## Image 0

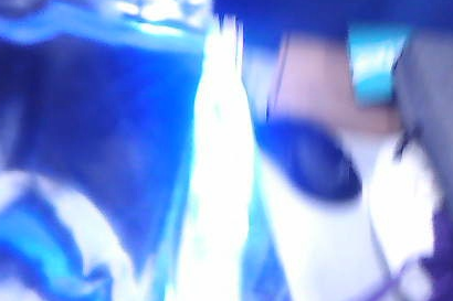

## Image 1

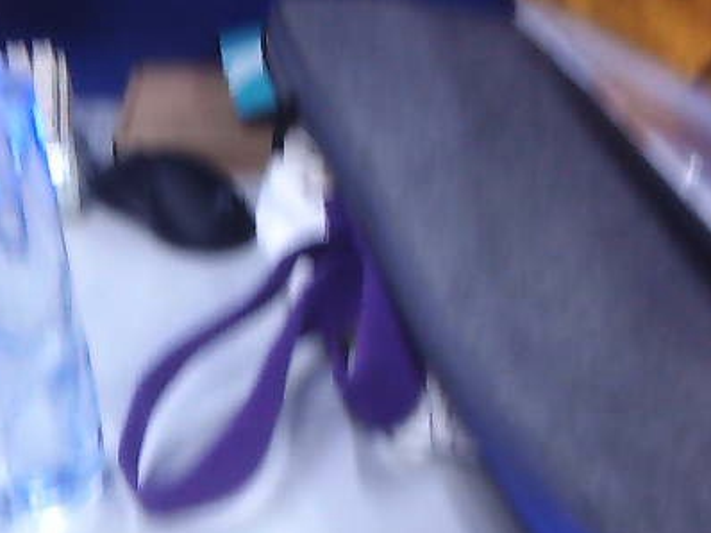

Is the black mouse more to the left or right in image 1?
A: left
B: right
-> A
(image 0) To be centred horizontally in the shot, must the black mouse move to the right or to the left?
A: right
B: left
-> B
